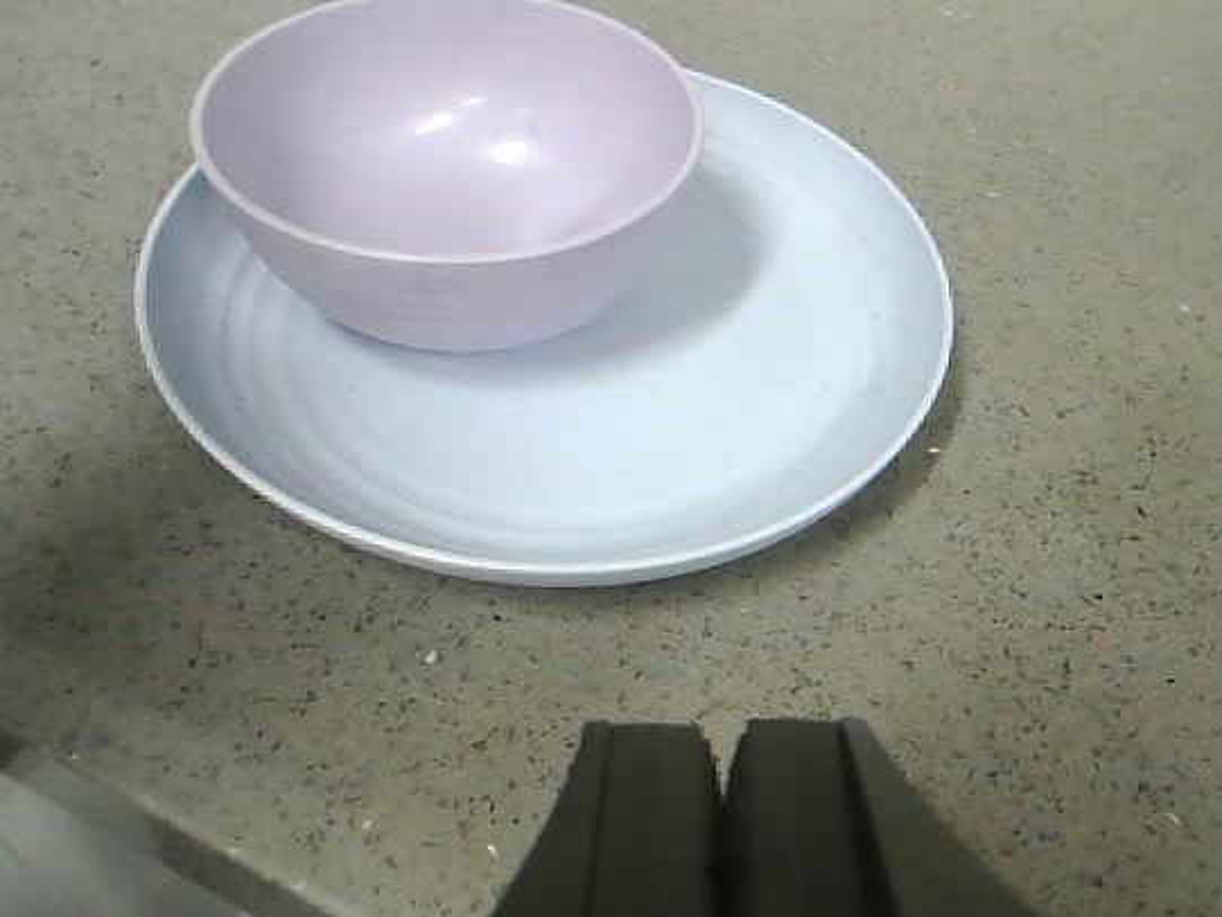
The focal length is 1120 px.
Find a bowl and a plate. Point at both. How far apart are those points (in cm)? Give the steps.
Bowl: pixel (459, 170), depth ≈ 36.3 cm
Plate: pixel (660, 441), depth ≈ 30.7 cm
Gap across the image ≈ 11.3 cm
Depth gap = 36.3 − 30.7 = 5.6 cm
Total distance = √(gap across the image² + depth gap²) = √(11.3² + 5.6²) = 12.6 cm
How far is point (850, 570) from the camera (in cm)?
29.2
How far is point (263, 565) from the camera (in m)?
0.27
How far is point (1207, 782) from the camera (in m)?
0.27
